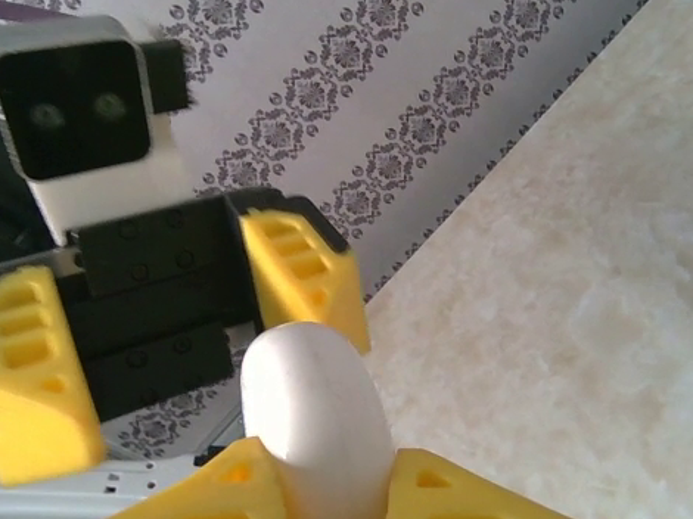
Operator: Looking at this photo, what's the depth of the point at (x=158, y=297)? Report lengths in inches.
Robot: 7.6
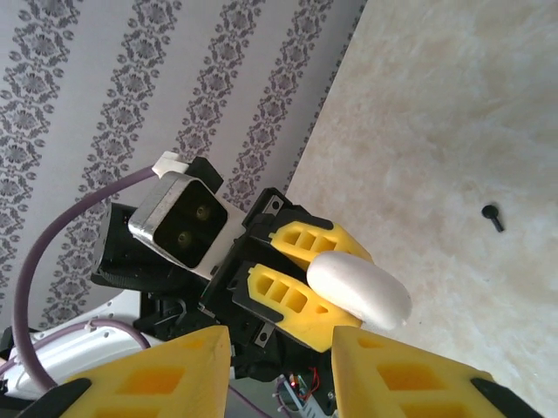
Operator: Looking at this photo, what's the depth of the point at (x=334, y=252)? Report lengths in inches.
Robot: 6.2
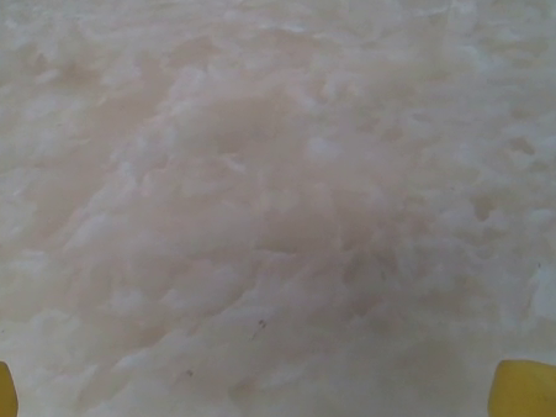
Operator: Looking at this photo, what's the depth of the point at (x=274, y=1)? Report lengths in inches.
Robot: 14.0
